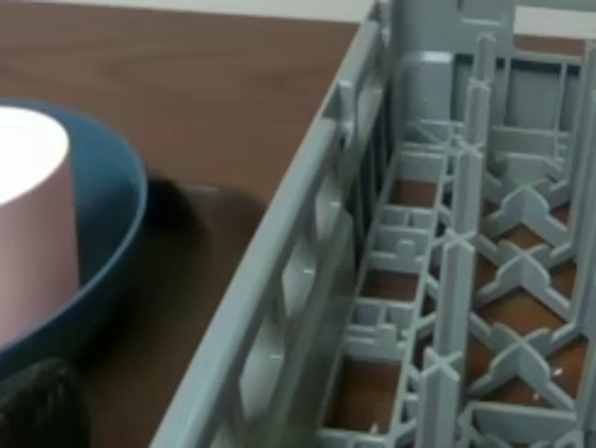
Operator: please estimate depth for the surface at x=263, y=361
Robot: 9.3 inches
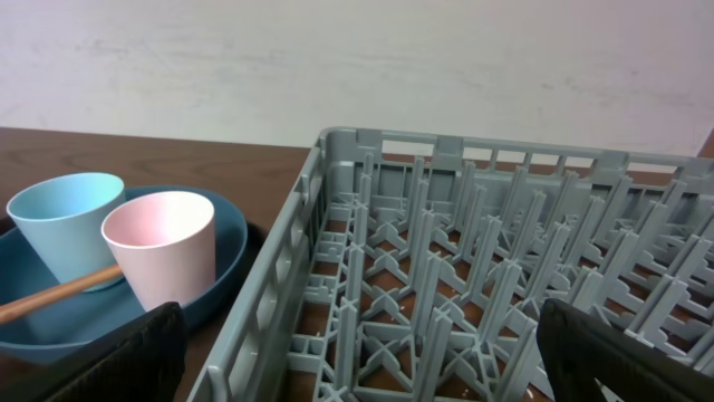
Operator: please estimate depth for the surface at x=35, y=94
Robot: 23.5 inches
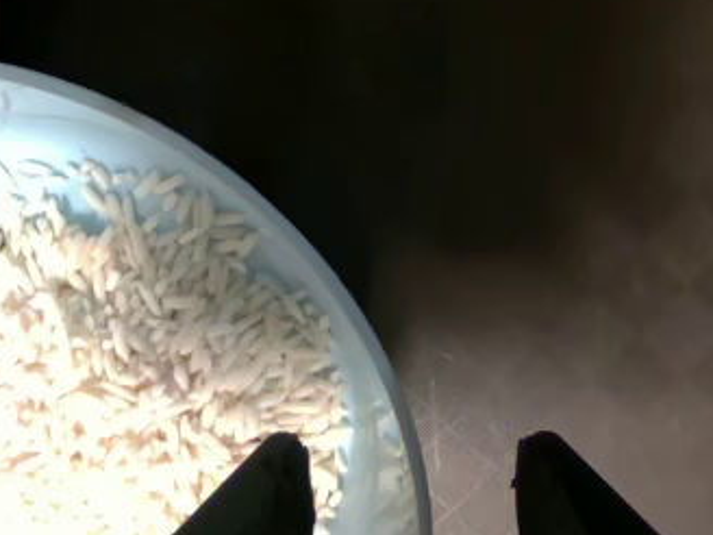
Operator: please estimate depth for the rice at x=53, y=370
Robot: 4.7 inches
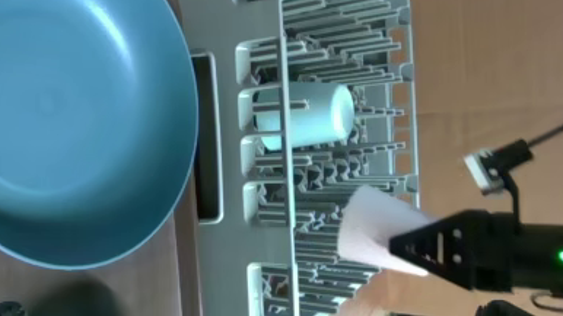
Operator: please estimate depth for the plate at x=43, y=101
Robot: 11.6 inches
